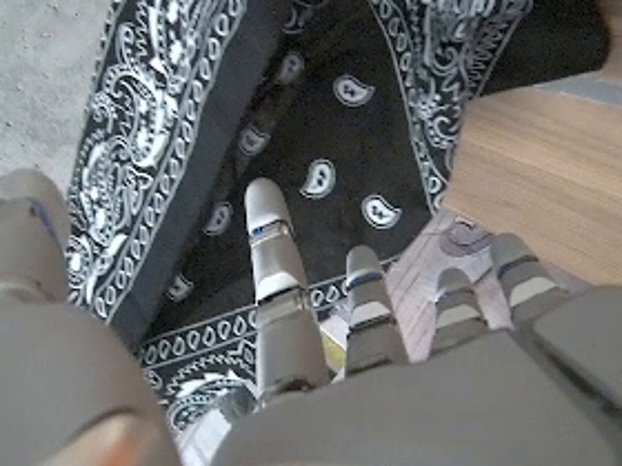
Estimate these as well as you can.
Quick check: how far is the surface at (554,100) from the surface at (587,274)? Round it. Don't use digits. Answer: Twenty-three centimetres.
How much distance separates the camera from the surface at (418,302)? Round it. Don't use digits. Answer: Sixty-two centimetres.
How much extra distance from the camera does the surface at (21,38) have compared with the surface at (587,274)? Round it. Don't use digits. Answer: Twenty-five centimetres.
Which one's nearer, the surface at (563,200) or the surface at (554,100)? Answer: The surface at (554,100).
